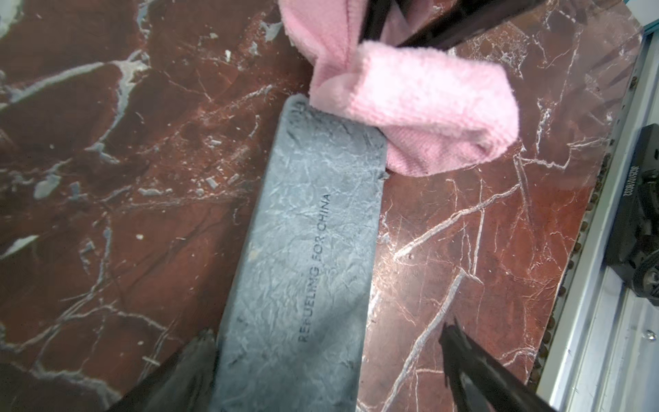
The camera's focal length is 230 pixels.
Aligning the claw with the eyeglass case at column 311, row 249 in the gripper frame takes 9 mm to the left and 20 mm up.
Along the tool axis, the eyeglass case at column 311, row 249 sits beyond the tool tip by 28 mm.
